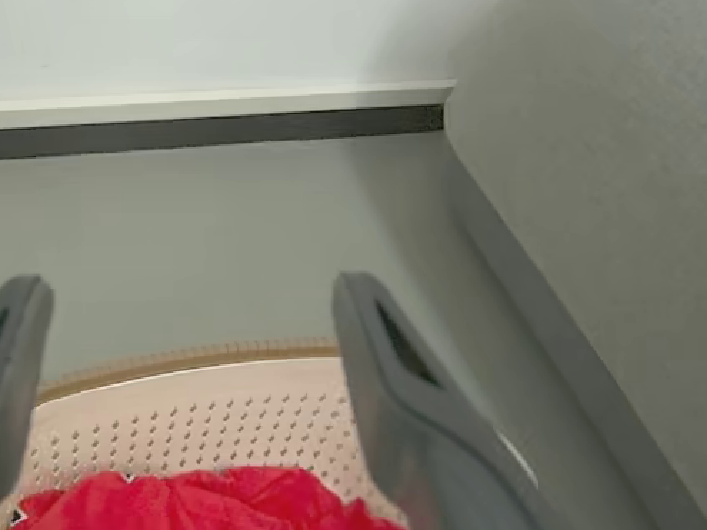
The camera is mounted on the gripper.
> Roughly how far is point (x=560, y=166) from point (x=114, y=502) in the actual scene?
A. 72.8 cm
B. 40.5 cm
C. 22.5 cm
B. 40.5 cm
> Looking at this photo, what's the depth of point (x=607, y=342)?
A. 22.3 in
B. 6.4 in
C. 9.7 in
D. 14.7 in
A. 22.3 in
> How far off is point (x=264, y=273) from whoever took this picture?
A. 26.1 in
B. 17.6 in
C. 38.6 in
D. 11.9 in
A. 26.1 in
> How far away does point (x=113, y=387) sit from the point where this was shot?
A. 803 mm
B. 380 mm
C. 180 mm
B. 380 mm
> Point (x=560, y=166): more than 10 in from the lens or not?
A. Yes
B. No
A. Yes
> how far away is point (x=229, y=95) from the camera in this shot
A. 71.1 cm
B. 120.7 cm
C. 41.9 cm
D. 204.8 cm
A. 71.1 cm
